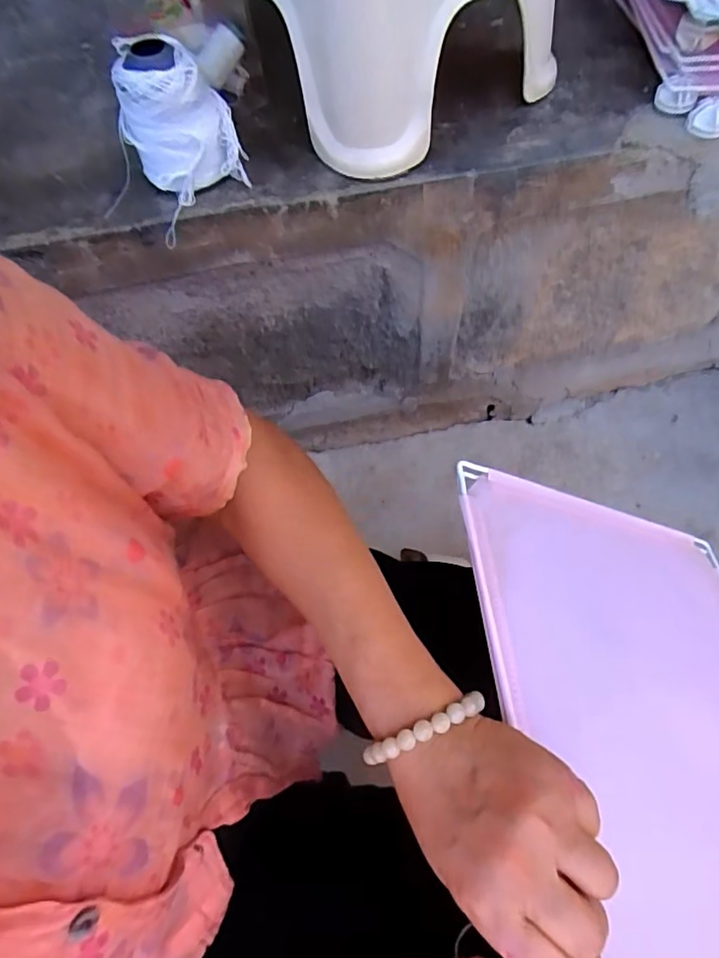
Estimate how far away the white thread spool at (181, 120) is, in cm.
44.5
